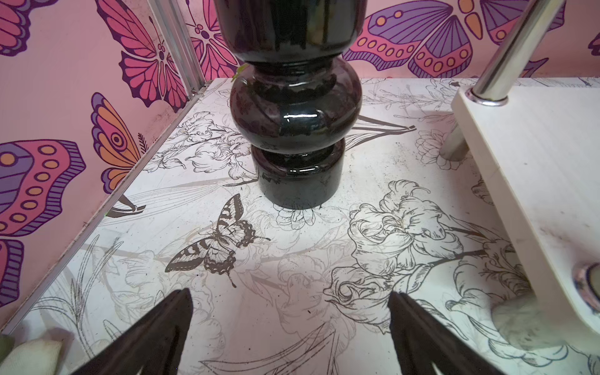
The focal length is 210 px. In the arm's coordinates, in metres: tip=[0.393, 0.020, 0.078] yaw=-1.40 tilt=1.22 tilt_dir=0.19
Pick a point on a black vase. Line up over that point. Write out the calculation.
Black vase: at (297, 92)
Spot straight below the gripper: (298, 334)
Offset right in the image ~ 0.008 m
Offset up in the image ~ 0.100 m
Image right, in the arm's axes = (cos(yaw), sin(yaw)) = (cos(-1.40), sin(-1.40)) = (0.170, -0.985)
Image up, in the arm's axes = (-sin(yaw), cos(yaw)) = (0.985, 0.170)
Move = offset right * image right + offset up * image up = 0.008 * (0.170, -0.985) + 0.100 * (0.985, 0.170) = (0.100, 0.009) m
Target = tip + move = (0.393, 0.020) + (0.100, 0.009) = (0.493, 0.029) m
Length of the move = sqrt(0.100**2 + 0.009**2) = 0.100 m
Lined up before the move (within 0.02 m)? 0.100 >= 0.02, so no
